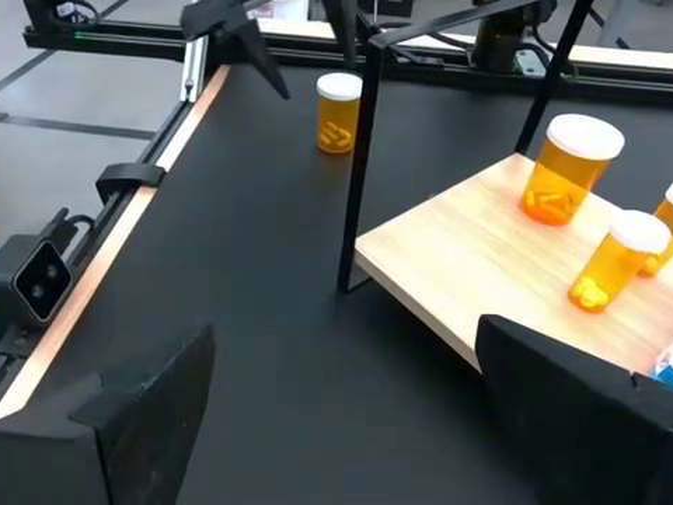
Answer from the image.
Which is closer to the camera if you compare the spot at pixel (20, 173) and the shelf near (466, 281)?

shelf near (466, 281)

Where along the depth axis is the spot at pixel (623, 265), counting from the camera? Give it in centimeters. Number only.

25.8

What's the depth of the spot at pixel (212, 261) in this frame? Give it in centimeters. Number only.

35.3

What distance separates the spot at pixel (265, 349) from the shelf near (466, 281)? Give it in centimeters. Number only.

13.8

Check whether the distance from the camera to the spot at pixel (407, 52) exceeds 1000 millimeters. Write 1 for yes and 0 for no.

0

